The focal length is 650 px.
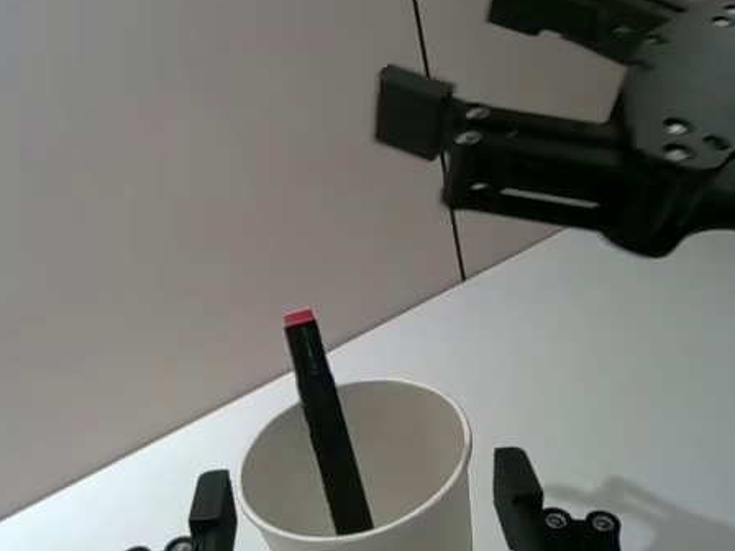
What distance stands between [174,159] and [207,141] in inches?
1.03

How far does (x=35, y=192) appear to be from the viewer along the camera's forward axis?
0.39 metres

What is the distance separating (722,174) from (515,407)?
0.969 feet

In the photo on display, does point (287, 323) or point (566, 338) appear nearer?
point (287, 323)

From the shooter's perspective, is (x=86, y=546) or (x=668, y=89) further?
(x=86, y=546)

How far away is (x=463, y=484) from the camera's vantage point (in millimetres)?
221

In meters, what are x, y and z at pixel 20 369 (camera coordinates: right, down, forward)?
(-0.225, 0.061, 0.408)

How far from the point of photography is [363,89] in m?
0.50

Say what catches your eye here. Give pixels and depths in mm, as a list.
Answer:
- pen holder [386, 540]: 200 mm

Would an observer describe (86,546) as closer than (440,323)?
Yes

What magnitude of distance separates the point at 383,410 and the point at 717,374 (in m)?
0.26

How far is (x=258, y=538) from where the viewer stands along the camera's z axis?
0.37 meters

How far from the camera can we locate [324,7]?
46.2cm

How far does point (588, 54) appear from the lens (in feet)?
2.02

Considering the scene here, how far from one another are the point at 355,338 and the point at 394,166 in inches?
5.79

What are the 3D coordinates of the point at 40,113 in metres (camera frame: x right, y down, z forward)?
(-0.197, -0.097, 0.378)

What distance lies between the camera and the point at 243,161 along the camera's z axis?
0.46m

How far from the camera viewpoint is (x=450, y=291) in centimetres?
58.7
